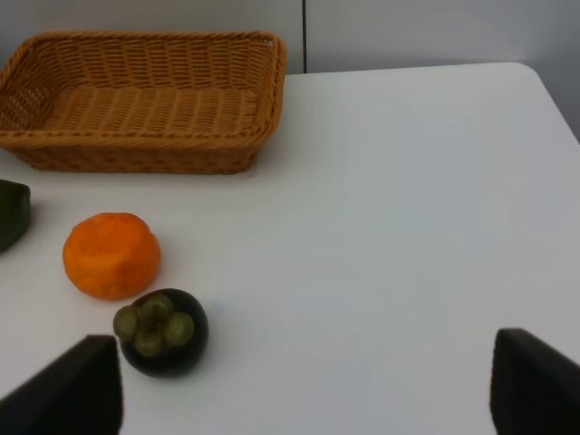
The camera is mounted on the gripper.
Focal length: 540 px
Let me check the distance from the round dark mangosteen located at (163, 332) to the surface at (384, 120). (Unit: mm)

~351 millimeters

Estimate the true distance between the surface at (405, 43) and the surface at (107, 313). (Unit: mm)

~476 millimeters

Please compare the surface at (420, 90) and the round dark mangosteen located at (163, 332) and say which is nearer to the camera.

the round dark mangosteen located at (163, 332)

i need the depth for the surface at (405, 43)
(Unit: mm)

~680 millimeters

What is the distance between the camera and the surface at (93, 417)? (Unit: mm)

~114 millimeters

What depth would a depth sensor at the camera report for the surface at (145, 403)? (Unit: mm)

~392 millimeters

